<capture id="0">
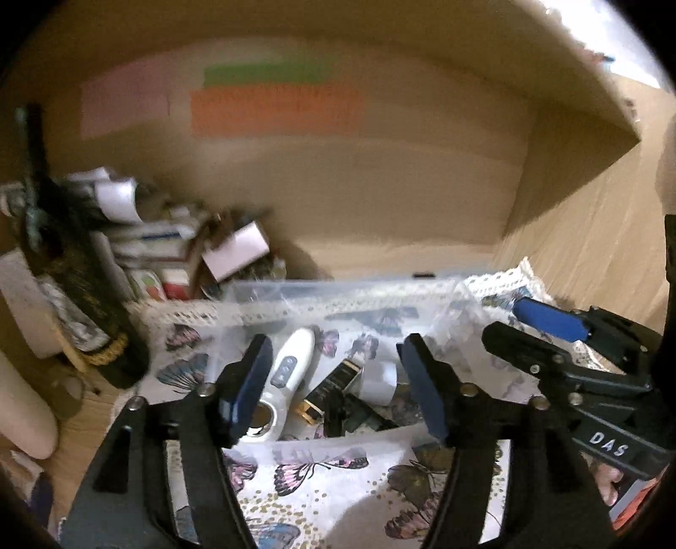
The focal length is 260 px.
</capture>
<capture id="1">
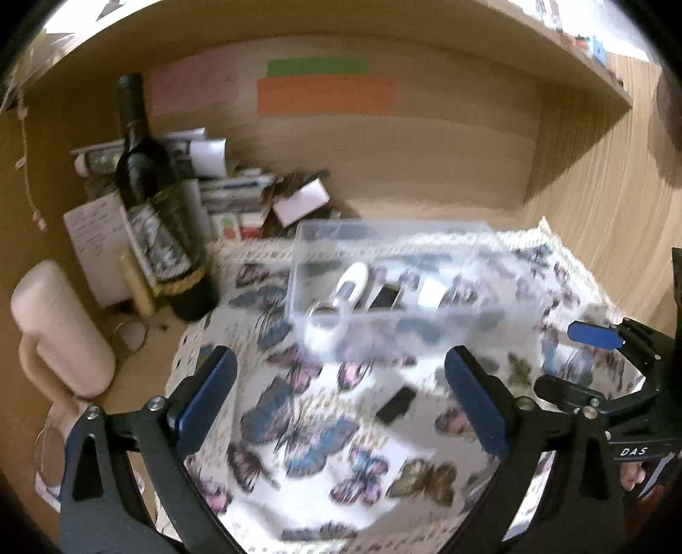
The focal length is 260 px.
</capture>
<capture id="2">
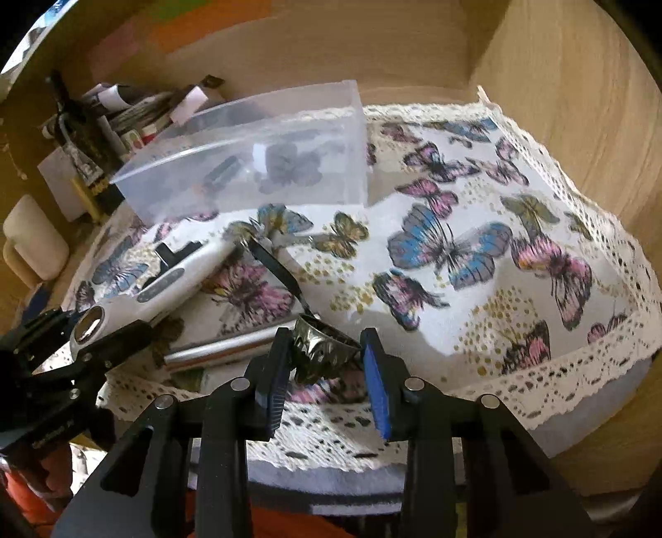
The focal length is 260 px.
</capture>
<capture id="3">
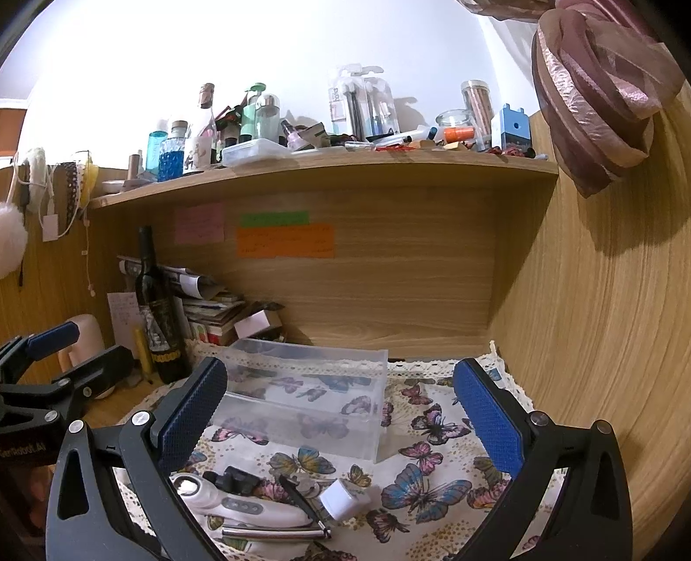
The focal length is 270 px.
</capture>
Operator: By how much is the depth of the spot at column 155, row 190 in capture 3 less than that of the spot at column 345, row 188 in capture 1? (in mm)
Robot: 108
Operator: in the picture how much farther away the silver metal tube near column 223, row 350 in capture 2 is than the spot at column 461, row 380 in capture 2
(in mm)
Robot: 20
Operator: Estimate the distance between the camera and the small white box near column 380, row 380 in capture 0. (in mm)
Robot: 204
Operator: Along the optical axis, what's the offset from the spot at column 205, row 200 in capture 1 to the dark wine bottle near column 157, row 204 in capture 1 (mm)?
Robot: -67
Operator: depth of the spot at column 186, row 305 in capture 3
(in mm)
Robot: 445
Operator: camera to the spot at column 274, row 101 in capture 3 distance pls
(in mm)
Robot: 361
